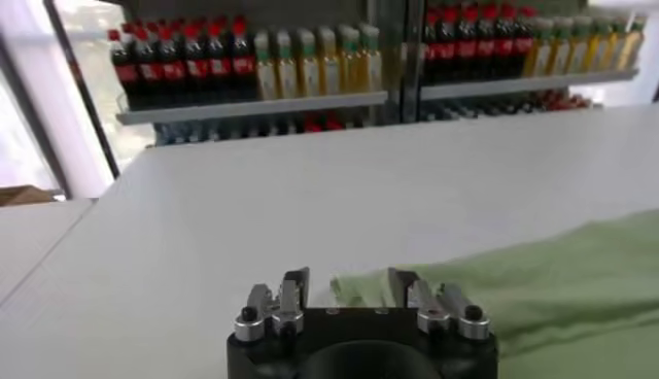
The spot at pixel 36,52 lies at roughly 151.2 centimetres from the camera.
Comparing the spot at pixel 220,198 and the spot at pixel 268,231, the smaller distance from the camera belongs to the spot at pixel 268,231.
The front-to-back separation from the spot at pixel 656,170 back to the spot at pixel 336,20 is 85.3 centimetres.
